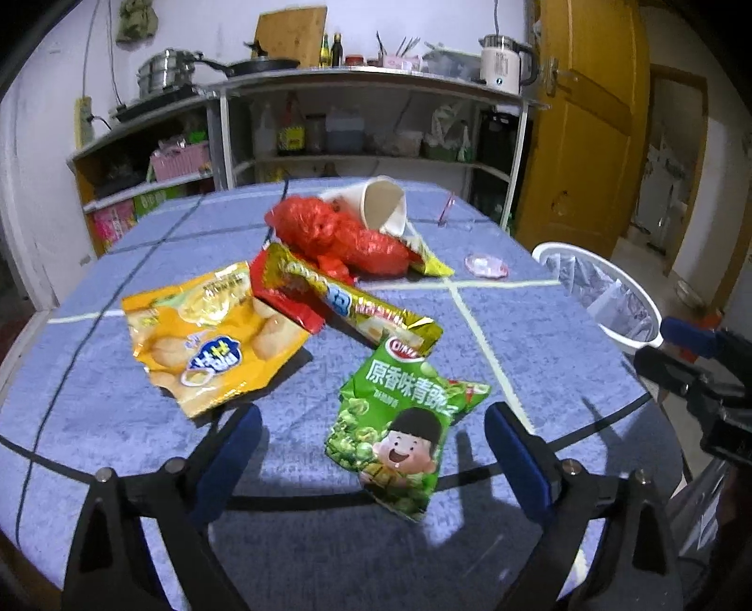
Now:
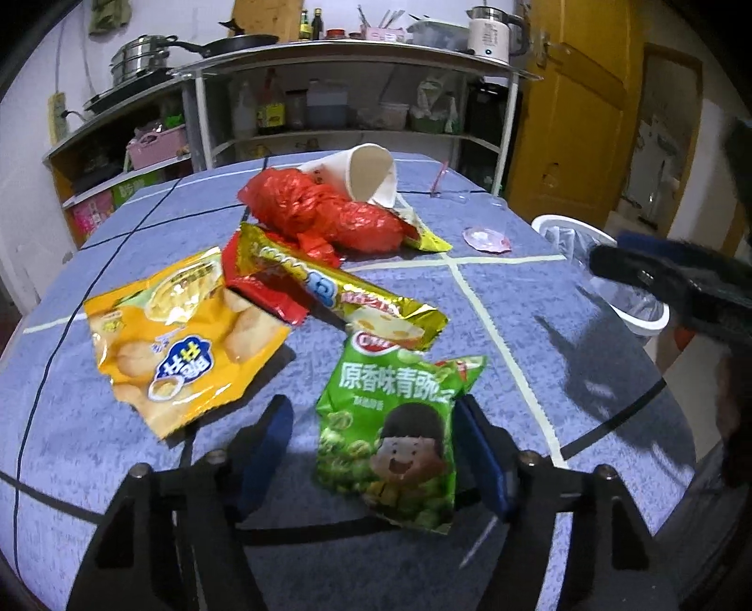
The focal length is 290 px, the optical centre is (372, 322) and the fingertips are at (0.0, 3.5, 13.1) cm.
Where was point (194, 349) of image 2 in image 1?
[223, 347]
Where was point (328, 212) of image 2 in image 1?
[345, 238]
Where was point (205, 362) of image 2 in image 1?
[234, 358]
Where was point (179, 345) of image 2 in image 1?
[209, 343]
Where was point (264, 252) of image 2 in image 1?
[291, 267]
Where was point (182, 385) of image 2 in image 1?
[213, 375]
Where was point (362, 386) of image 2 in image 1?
[384, 383]
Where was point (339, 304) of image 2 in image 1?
[353, 315]
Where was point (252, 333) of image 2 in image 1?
[277, 336]
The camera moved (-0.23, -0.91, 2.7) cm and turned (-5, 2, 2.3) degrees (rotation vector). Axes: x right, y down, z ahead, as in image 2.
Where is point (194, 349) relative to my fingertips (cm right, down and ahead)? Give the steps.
Match in image 1: (223, 347)
Lens distortion: noticeable, but triangulation still works here
Without the rotation = (223, 347) rotated by (5, -2, -2.3) degrees = (211, 328)
Parallax in y = 328 - 349 = -21 px
Pixels from centre = 328 - 322 = 6 px
Depth = (focal length * move down - pixels from centre * move ahead) / parallax = (290 * (-0.91) - 6 * 2.7) / (-21) = (-263.9 - 16.2) / (-21) = -280.1 / (-21) = 13.3 cm
Right of the camera ~ -9.5 cm
Down from the camera ~ 1.4 cm
From the fingertips = (right, down, depth) - fingertips = (-9.5, 1.4, 13.3) - (0.0, 3.5, 13.1) = (-9.5, -2.1, 0.2) cm
If I closed now, would that point be between the fingertips? no
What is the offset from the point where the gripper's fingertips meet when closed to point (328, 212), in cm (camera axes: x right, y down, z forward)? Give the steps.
Match in image 1: (345, 238)
Lens distortion: small
Without the rotation = (345, 238) rotated by (5, -2, -2.3) degrees = (330, 211)
Parallax in x = 330 - 328 = 2 px, too small to triangulate
Estimated depth ~ 18.0 cm
Right of the camera ~ -2.9 cm
Down from the camera ~ -7.3 cm
From the fingertips = (right, down, depth) - fingertips = (-2.9, -7.3, 18.0) - (0.0, 3.5, 13.1) = (-2.9, -10.8, 4.9) cm
If I closed now, would that point be between the fingertips? no
